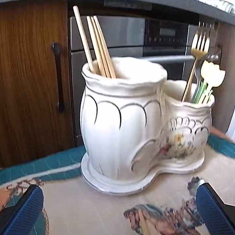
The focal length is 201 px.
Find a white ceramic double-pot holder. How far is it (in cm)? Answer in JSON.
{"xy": [139, 127], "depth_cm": 18.6}
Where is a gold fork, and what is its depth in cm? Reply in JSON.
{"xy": [198, 49], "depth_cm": 27.5}
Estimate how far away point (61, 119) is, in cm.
45.4
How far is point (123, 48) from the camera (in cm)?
45.9
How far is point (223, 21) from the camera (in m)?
0.61
